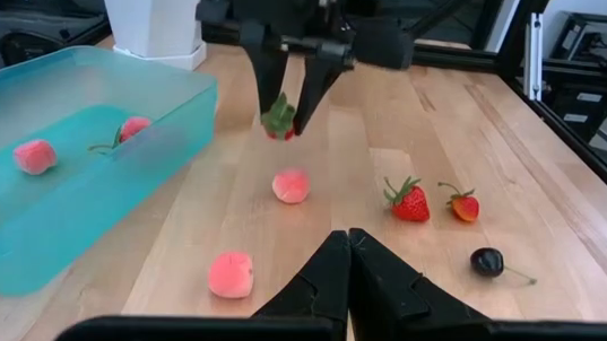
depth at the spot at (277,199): 35 cm
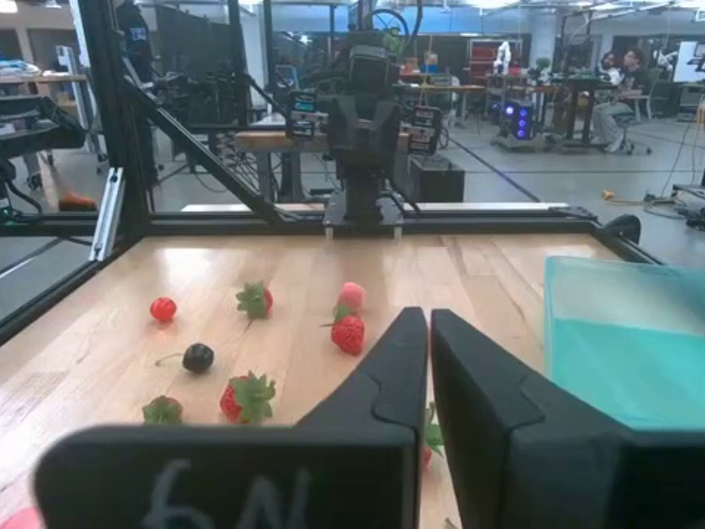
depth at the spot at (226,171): 74 cm
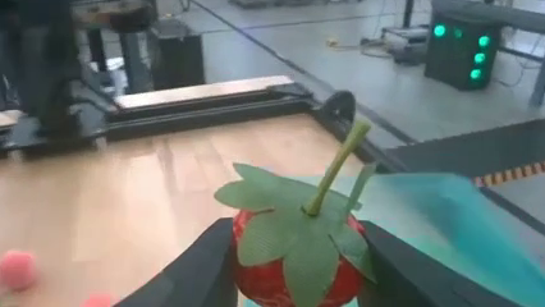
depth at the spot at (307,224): 9 cm
